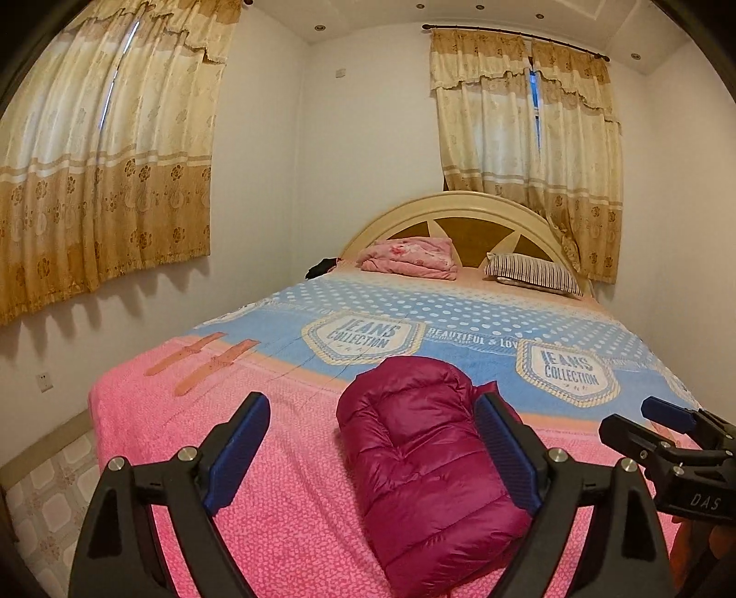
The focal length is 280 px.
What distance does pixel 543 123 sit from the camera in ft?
4.300

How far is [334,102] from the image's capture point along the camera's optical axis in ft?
6.027

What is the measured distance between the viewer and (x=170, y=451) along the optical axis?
0.314 m

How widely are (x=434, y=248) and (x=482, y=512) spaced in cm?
168.1

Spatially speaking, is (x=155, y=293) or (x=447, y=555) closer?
(x=447, y=555)

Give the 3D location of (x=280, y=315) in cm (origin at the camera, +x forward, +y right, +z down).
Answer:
(86.6, -27.9, -0.8)

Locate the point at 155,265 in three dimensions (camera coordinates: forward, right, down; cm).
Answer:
(112.0, -107.9, -26.8)

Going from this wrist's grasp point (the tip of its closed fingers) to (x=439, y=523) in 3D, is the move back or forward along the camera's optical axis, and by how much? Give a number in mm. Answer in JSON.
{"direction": "forward", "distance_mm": 69}

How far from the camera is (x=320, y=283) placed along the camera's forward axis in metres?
1.287

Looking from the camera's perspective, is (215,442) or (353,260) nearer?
(215,442)

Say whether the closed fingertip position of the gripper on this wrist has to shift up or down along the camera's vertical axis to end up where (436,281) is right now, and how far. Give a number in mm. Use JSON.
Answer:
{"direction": "up", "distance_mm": 220}

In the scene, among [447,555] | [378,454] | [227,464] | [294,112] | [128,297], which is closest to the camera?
[227,464]

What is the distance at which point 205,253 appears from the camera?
142.8 centimetres

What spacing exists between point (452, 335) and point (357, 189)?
1.634m

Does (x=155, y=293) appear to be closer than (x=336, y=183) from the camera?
Yes

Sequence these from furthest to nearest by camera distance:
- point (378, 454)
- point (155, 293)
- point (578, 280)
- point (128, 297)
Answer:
point (578, 280) → point (155, 293) → point (128, 297) → point (378, 454)

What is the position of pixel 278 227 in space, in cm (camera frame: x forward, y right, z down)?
(208.7, -71.7, -71.2)

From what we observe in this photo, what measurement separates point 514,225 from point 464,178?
1.525 ft

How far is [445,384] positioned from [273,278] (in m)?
2.014

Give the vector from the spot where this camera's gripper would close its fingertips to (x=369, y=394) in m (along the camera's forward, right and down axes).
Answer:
(0.242, 0.000, 0.067)

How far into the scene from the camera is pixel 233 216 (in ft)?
5.316

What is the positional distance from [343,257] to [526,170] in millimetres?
1495

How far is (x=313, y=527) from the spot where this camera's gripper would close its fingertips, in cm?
23.6

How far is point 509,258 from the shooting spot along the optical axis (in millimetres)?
1501

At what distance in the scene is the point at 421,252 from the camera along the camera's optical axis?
5.076ft

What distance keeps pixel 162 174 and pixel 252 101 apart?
36.14 inches

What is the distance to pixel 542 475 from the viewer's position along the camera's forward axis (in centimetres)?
6.2
